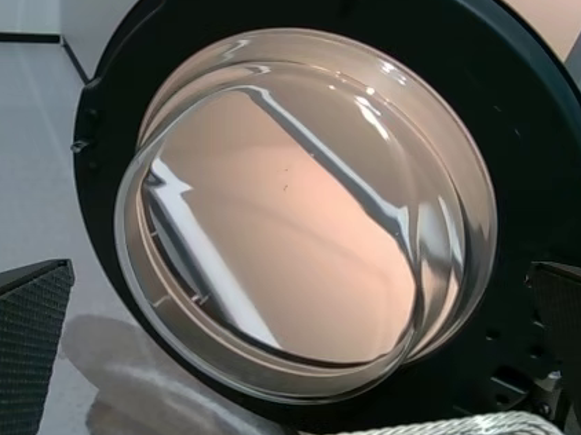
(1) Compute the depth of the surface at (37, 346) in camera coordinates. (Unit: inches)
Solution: Looks like 3.7 in.
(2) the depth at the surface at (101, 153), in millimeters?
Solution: Close to 453 mm.
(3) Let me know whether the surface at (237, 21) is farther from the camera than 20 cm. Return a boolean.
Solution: True
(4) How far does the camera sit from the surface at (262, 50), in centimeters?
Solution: 35.6 cm from the camera.
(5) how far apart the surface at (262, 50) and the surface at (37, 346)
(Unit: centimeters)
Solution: 29.6 cm
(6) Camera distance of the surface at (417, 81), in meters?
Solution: Close to 0.337 m.
